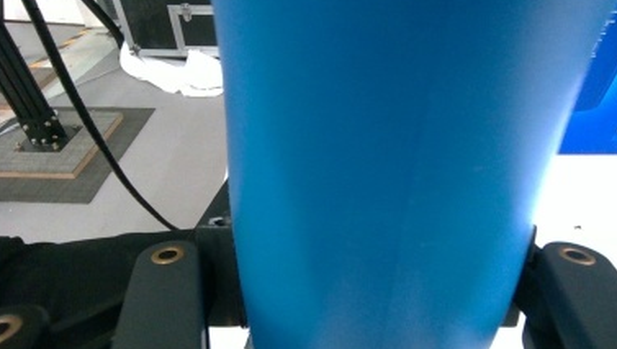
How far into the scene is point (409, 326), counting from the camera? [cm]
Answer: 6.2 centimeters
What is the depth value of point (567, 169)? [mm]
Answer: 295 millimeters
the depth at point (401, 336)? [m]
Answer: 0.063 meters
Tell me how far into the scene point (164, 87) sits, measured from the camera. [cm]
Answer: 183.9 centimeters
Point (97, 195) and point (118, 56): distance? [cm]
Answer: 125.5 centimeters
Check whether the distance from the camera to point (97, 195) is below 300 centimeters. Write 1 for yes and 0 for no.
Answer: 1
